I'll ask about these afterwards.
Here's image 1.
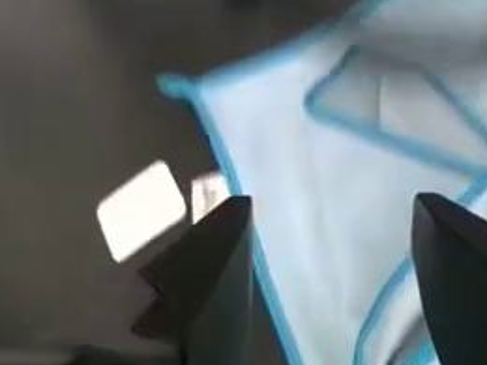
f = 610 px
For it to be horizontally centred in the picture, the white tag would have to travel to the right.
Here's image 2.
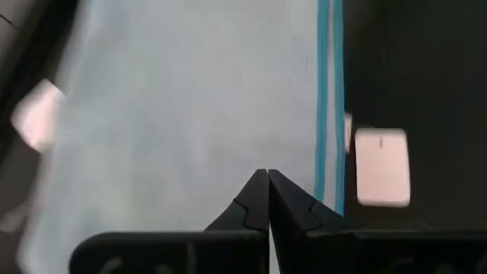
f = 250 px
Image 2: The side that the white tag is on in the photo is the right.
